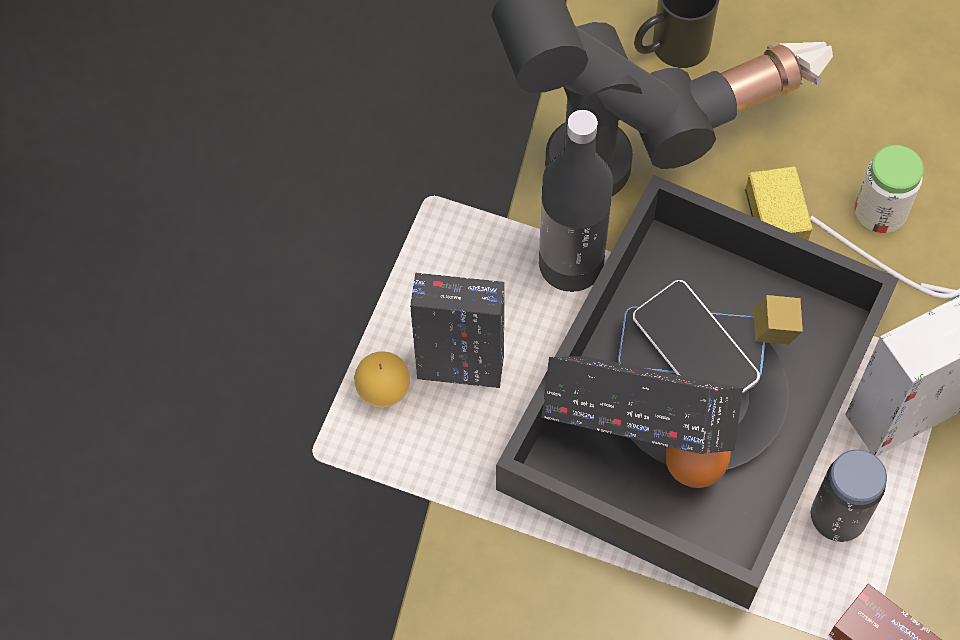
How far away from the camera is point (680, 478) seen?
1874mm

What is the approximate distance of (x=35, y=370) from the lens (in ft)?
9.426

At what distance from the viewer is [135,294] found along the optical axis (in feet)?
9.625

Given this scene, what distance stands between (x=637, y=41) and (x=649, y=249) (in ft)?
0.859

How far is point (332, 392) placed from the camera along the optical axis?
9.355ft

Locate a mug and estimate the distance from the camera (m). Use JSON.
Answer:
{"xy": [680, 33], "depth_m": 2.116}

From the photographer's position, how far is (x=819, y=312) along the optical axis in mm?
2022

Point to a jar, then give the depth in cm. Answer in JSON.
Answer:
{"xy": [889, 188], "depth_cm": 198.4}

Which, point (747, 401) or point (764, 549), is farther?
point (747, 401)

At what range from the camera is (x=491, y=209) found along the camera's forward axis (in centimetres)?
300.1

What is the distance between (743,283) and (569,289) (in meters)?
0.202

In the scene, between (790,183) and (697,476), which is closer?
(697,476)

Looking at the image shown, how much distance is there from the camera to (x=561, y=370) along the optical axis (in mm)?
1883

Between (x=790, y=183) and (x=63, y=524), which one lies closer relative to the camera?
(x=790, y=183)

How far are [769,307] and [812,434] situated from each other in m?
0.155

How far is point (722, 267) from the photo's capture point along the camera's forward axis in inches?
80.65

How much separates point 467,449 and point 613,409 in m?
0.196

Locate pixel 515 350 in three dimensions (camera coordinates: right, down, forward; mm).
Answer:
(40, 35, 2007)

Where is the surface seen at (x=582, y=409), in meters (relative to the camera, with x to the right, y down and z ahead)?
(0.109, 0.095, 1.866)
